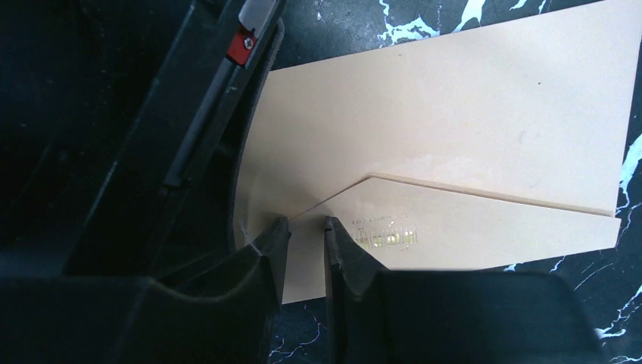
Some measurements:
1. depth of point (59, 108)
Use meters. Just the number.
0.056
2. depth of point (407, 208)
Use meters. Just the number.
0.150
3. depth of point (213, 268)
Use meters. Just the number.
0.087
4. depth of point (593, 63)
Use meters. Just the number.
0.130
